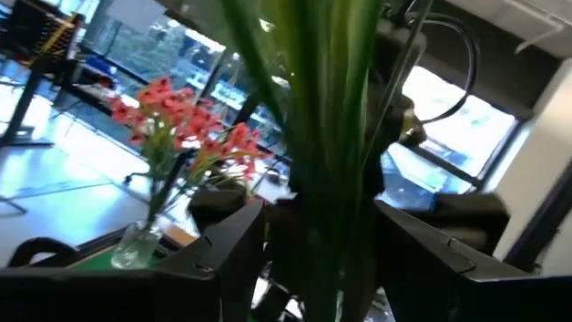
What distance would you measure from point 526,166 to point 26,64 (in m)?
4.054

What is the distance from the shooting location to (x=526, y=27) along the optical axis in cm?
263.8

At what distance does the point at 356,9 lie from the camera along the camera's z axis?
77 millimetres

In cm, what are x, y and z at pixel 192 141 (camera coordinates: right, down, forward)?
(-15.0, -3.1, 47.5)

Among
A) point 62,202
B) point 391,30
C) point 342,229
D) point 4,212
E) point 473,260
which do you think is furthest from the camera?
point 62,202

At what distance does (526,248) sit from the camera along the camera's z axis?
1.813 ft

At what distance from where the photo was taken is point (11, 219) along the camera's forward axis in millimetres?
1681

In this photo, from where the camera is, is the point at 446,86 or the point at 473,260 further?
the point at 446,86

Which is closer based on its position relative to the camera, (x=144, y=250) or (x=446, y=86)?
(x=144, y=250)

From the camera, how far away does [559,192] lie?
0.538m

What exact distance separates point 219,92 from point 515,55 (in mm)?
3030

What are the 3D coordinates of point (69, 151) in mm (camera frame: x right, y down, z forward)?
(-2045, -86, 2789)

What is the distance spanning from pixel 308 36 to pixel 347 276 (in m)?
0.079

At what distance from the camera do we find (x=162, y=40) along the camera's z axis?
3.179m

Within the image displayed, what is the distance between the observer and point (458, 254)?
0.064 meters

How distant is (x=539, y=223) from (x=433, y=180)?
303.9 centimetres

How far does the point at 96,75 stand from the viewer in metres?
2.227

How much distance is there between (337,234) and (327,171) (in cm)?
2.3

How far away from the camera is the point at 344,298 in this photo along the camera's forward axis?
10.4cm

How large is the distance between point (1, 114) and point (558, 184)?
3.503 meters

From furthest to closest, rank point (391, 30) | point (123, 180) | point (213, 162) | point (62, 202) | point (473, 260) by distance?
point (123, 180) → point (62, 202) → point (213, 162) → point (391, 30) → point (473, 260)

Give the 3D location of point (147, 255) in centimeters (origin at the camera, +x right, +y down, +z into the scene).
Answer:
(-27.8, 18.9, 58.9)

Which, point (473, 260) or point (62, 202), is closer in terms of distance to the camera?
point (473, 260)
